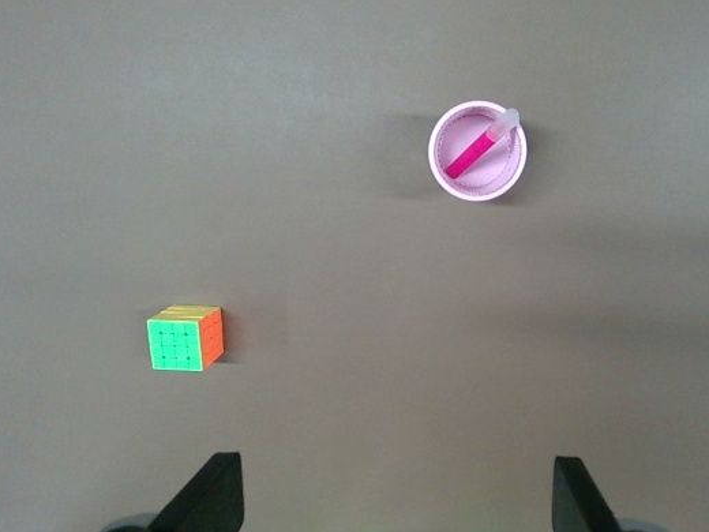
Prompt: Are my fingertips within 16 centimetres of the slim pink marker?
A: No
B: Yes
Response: A

